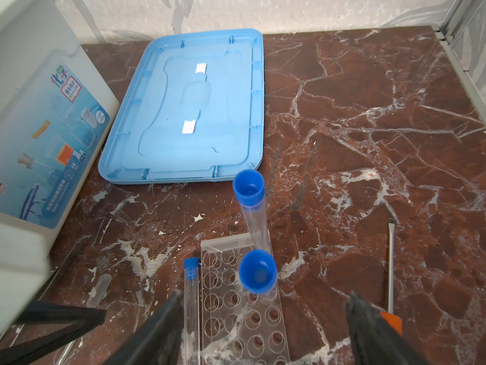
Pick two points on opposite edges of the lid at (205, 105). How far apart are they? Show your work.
True span ≈ 24.8 cm
Opposite edges: (120, 108), (263, 104)
Apparent span = √((263 - 120)² + (108 - 104)²) = 143 px
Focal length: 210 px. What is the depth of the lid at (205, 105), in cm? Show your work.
Distance = focal length × true span / apparent span = 210 × 24.8 / 143 = 36.4 cm
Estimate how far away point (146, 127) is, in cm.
34.4
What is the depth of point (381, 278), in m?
0.225
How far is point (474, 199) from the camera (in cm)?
25.4
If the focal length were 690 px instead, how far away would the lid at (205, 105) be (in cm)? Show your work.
Distance = focal length × true span / apparent span = 690 × 24.8 / 143 = 119.7 cm
